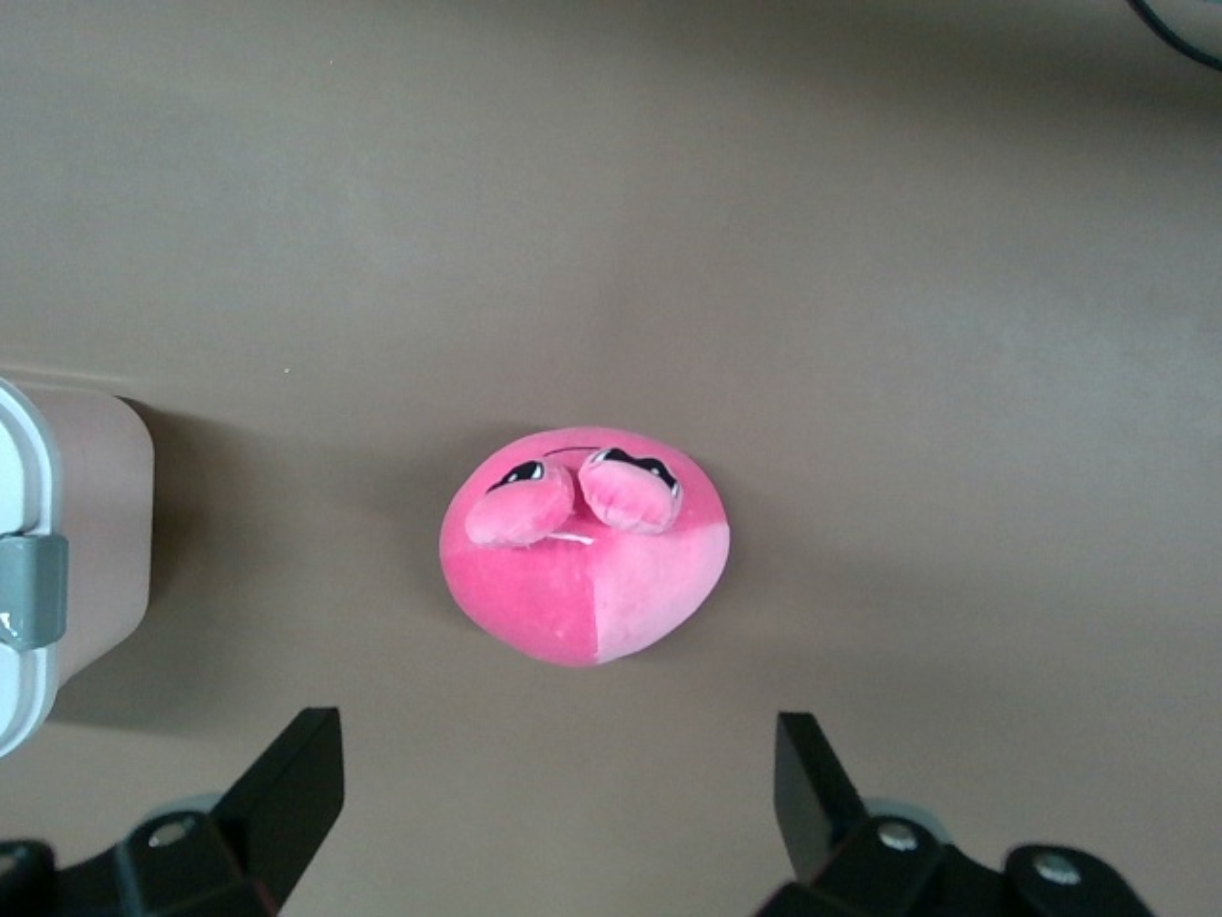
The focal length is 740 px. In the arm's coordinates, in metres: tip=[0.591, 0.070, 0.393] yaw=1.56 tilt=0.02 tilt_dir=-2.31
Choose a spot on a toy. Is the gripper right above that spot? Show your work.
Toy: at (587, 545)
Going straight down, the gripper lands at: (598, 523)
Gap right in the picture ≈ -0.006 m
Gap up in the picture ≈ -0.012 m
Picture right, in the arm's axes = (cos(yaw), sin(yaw)) = (cos(1.56), sin(1.56)) = (0.011, 1.000)
Picture up, in the arm's axes = (-sin(yaw), cos(yaw)) = (-1.000, 0.011)
Move = gap right * picture right + gap up * picture up = -0.006 * (0.011, 1.000) + (-0.012) * (-1.000, 0.011) = (0.012, -0.006) m
Goal = tip + move = (0.591, 0.070) + (0.012, -0.006) = (0.603, 0.064) m
Length of the move = sqrt(0.012^2 + (-0.006)^2) = 0.013 m
Lined up (within 0.02 m)? 0.013 < 0.02, so yes
